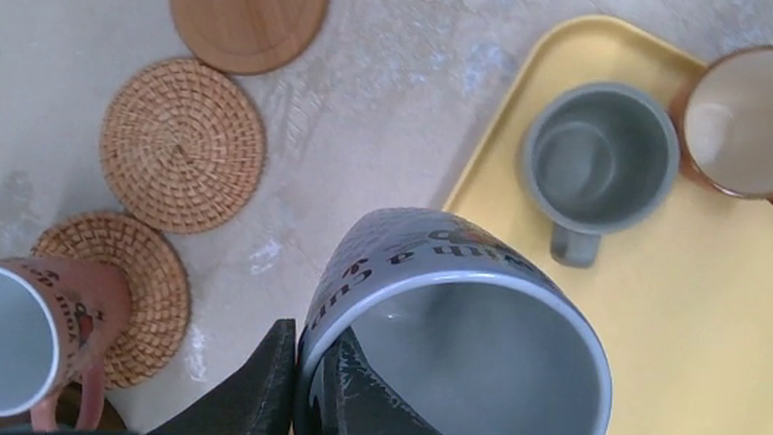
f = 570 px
How wide is the woven coaster @ (183, 141) where the fingers would close on it?
1) 3.9 in
2) 8.4 in
1

How far away does the woven coaster @ (183, 141) sit from the point where this was shot?
1) 23.4 in
2) 12.8 in
2

How far away does the grey cup @ (599, 155) sit from the point where this was shot?
1) 17.0 in
2) 11.6 in
2

The yellow tray @ (691, 296) — depth?
1) 25.4 in
2) 8.1 in
3) 17.3 in
4) 11.8 in
4

